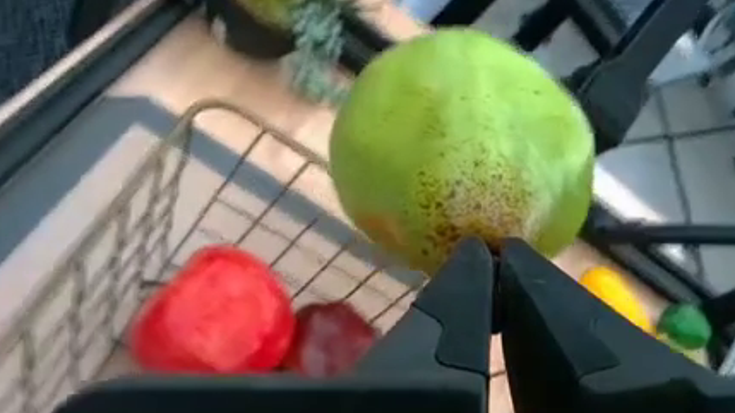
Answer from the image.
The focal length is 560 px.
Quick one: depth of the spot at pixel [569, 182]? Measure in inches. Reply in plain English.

Along the camera's viewing axis, the spot at pixel [569, 182] is 4.9 in out.

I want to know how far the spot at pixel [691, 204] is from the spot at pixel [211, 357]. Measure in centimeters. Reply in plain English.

The spot at pixel [691, 204] and the spot at pixel [211, 357] are 349.5 cm apart.

